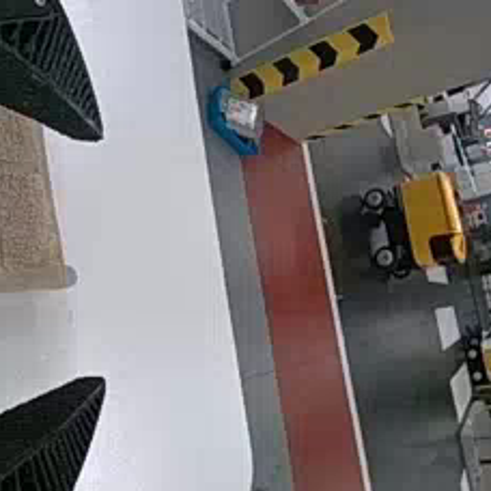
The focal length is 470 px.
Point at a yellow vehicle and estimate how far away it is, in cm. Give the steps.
Position in the image: (416, 222)
Edge pixels: (403, 183), (424, 268)
Size in the image = √((424 − 403)² + (268 − 183)²) = 88 px
True size ≈ 74.5 cm
Distance = focal length × true size ÷ size in the image = 470 × 74.5 ÷ 88 = 397.9 cm
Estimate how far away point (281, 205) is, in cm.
256.9
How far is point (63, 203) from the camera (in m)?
0.273
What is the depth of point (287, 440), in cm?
205.0
